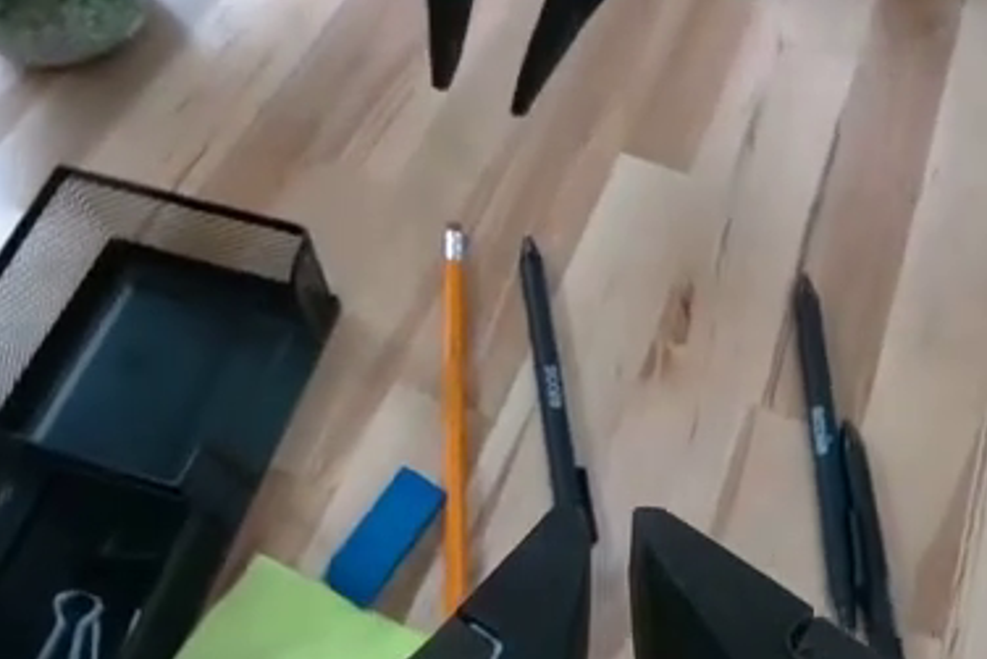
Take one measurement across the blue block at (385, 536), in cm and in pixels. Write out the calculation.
Physical span ≈ 4.9 cm
Endpoints: (342, 595), (426, 481)
Span in pixels = √((426 − 342)² + (595 − 481)²) = 142 px
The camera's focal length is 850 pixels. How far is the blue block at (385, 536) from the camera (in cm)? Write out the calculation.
Depth = focal length × physical span / span in pixels = 850 × 4.9 / 142 = 29.3 cm
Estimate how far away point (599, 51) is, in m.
0.418
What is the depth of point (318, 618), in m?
0.289
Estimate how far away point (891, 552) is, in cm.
30.5
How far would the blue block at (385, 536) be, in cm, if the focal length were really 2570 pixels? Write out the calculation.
Depth = focal length × physical span / span in pixels = 2570 × 4.9 / 142 = 88.7 cm
